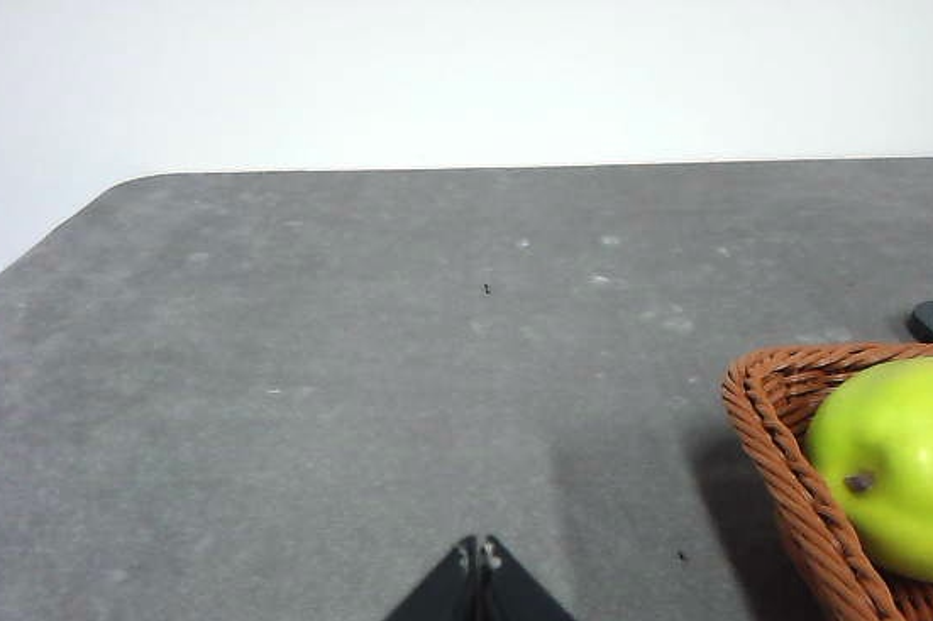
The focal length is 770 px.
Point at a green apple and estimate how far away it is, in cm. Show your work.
Pixel: (908, 440)
Opposite edges: (905, 359), (905, 576)
Size in pixels = 576 − 359 = 217 px
Actual size ≈ 7.0 cm
Depth = focal length × actual size ÷ size in pixels = 770 × 7.0 ÷ 217 = 24.8 cm
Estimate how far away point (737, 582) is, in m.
0.283
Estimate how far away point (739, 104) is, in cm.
69.9
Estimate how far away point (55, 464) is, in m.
0.347
